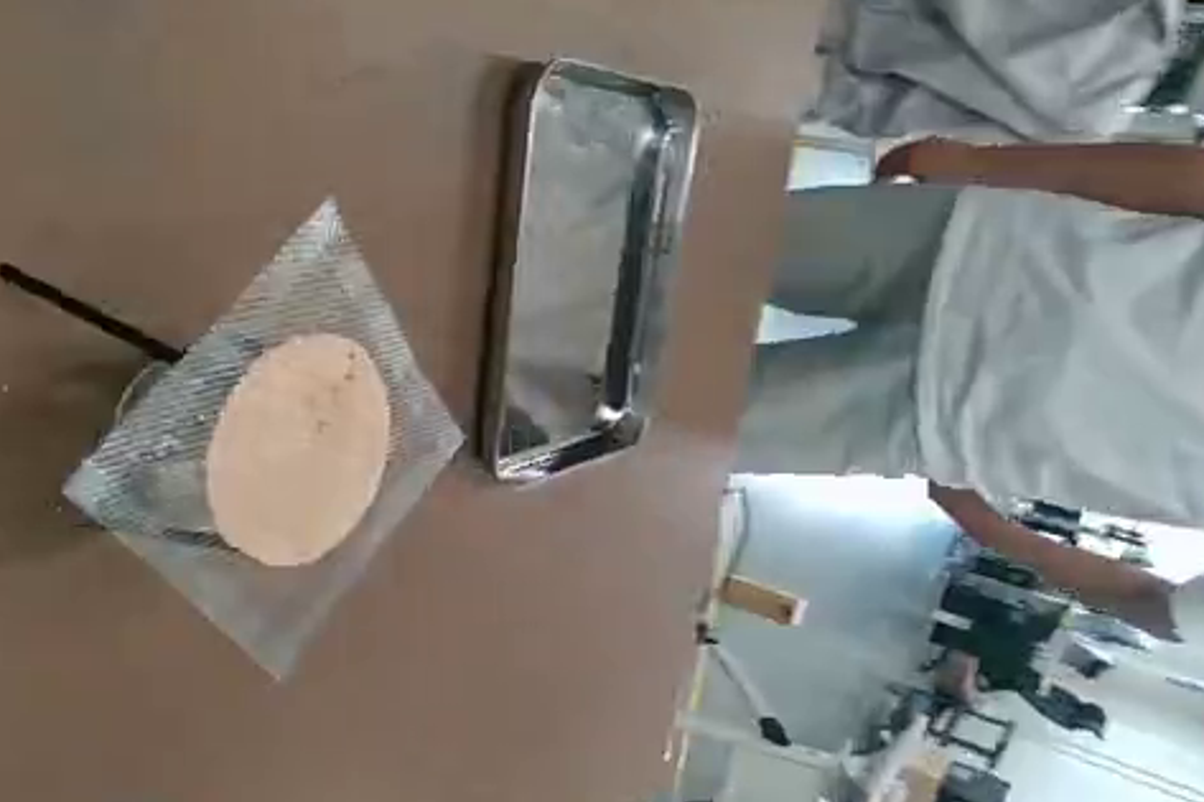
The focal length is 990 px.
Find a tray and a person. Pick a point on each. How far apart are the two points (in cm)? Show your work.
Tray: pixel (591, 263), depth ≈ 68.4 cm
Person: pixel (1078, 278), depth ≈ 109.3 cm
Gap in the image plane ≈ 60.0 cm
Depth gap = 109.3 - 68.4 = 40.9 cm
Distance = √(gap in the image plane² + depth gap²) = √(60.0² + 40.9²) = 72.6 cm
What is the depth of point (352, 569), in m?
0.383
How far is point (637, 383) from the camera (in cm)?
76.6
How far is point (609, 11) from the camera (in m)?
0.613
